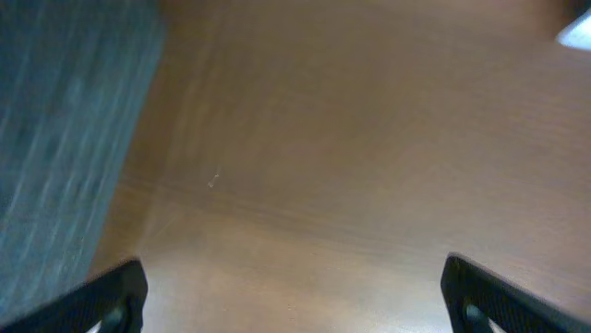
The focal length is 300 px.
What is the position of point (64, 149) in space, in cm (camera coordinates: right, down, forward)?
(-15.6, -1.2, 20.0)

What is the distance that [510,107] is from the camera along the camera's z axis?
11.89 inches

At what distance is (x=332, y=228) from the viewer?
306 millimetres

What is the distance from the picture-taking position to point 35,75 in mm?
160

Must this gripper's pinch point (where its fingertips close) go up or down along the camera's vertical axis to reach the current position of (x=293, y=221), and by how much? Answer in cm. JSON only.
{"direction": "down", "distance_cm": 2.1}

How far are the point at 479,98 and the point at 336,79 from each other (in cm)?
14.7

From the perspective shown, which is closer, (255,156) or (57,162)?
(57,162)

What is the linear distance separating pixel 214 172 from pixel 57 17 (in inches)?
6.88

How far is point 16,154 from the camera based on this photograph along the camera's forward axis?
16.1 centimetres

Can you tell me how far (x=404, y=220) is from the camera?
0.304m

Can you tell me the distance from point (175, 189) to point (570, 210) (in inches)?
15.85

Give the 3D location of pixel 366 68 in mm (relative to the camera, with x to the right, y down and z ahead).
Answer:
(71, -100, 305)

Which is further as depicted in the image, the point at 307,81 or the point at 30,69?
the point at 307,81

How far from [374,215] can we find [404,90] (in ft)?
0.431

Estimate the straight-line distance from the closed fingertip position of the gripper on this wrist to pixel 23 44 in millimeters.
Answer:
175

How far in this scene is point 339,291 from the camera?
1.003 ft

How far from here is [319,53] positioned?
306mm

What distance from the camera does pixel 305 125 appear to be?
0.306 metres

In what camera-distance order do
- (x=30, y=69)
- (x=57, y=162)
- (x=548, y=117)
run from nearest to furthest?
(x=30, y=69), (x=57, y=162), (x=548, y=117)

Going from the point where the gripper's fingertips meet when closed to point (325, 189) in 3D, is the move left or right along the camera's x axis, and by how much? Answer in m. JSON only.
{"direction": "right", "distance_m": 0.030}

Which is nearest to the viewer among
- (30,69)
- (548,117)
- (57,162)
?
(30,69)

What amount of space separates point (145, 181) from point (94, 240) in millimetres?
76

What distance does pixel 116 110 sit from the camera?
10.02 inches

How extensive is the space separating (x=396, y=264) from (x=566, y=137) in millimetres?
215

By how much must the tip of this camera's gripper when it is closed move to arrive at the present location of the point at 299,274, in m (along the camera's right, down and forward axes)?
(0.004, 0.075, 0.211)

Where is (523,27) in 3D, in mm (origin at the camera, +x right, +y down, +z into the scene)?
(231, -142, 302)

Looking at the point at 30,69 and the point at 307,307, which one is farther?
the point at 307,307
